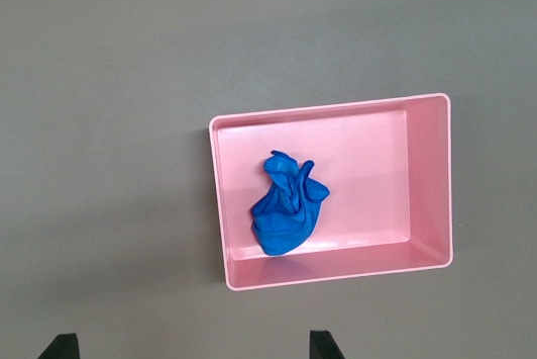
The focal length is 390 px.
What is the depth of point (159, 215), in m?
0.631
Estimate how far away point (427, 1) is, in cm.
58.2
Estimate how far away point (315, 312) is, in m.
0.661
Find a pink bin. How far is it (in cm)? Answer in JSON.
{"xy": [381, 154], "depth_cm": 62.0}
